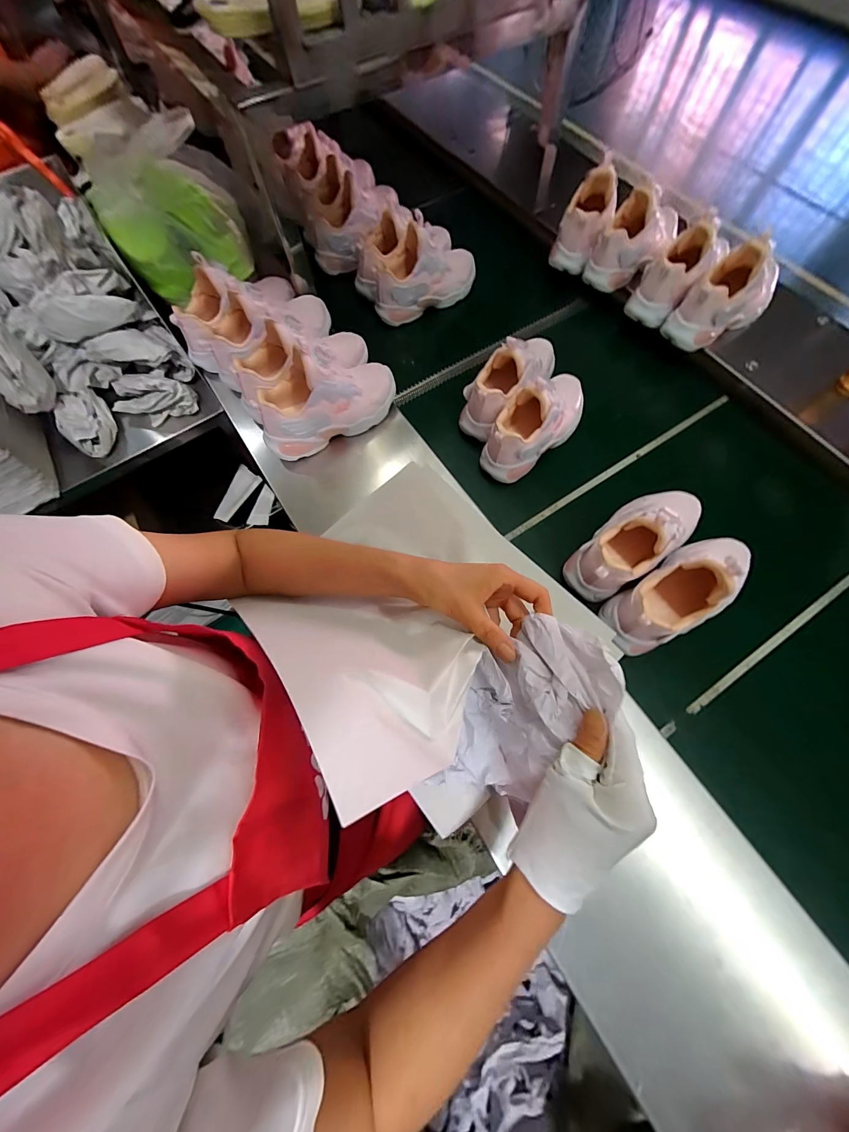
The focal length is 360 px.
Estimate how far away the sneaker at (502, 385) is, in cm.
56.2
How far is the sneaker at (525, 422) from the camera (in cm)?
53.8
